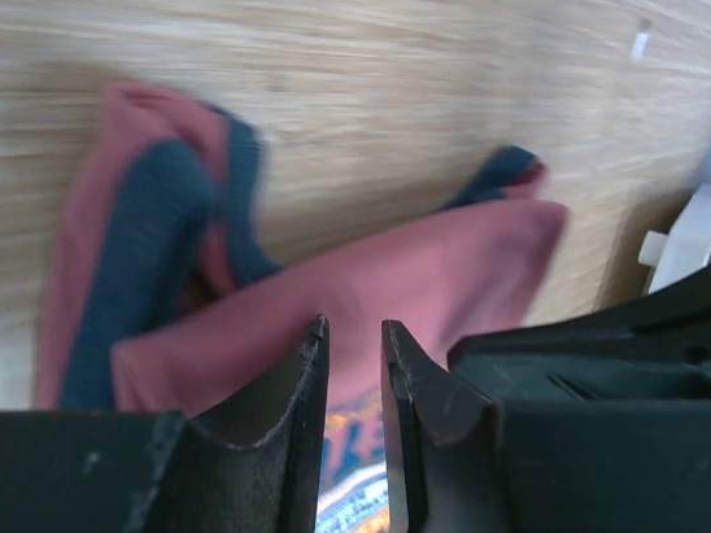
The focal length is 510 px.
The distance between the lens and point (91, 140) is 0.127 meters.
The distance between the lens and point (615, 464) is 0.031 meters.
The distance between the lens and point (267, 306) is 0.149 meters.
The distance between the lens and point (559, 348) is 0.180 meters.
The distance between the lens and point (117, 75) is 0.126 meters.
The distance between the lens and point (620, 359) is 0.171 meters.
